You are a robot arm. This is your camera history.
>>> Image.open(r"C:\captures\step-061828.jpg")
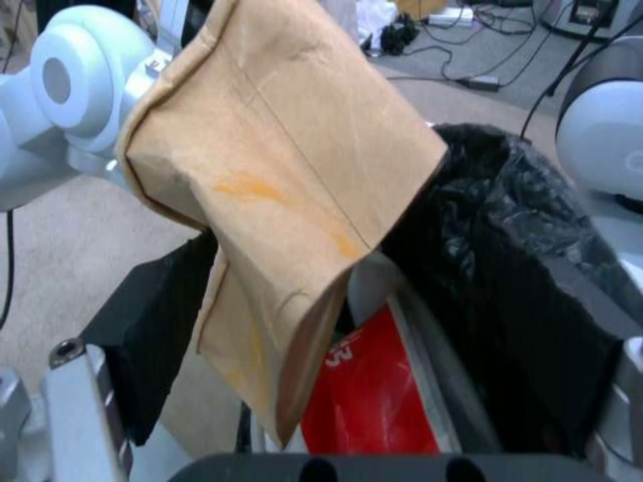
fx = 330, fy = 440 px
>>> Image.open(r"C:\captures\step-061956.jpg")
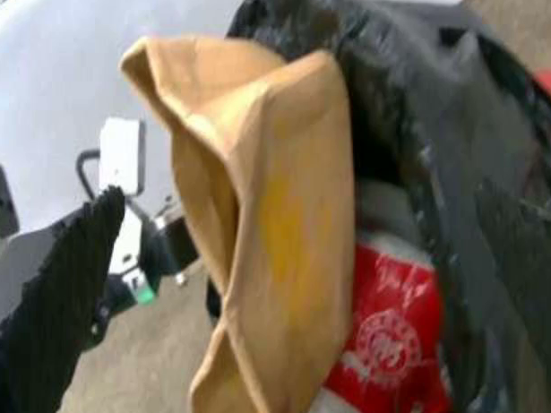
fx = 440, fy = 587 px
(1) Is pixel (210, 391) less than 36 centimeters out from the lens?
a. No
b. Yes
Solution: b
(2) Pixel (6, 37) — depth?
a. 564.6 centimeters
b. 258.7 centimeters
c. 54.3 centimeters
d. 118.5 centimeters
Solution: c
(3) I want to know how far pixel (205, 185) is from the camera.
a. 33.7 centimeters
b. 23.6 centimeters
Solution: b
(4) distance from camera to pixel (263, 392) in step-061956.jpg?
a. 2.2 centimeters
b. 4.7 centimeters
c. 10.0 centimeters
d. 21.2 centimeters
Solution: d
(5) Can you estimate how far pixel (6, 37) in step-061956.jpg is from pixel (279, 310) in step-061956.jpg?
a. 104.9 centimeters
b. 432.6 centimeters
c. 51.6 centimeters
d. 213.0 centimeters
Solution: c
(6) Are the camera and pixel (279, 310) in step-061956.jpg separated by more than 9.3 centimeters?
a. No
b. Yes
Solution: b
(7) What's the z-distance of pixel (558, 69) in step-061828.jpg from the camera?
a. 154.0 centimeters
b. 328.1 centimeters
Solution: a
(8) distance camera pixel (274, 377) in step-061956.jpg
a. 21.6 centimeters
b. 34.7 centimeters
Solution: a
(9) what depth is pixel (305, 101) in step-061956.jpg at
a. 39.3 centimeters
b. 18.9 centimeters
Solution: b
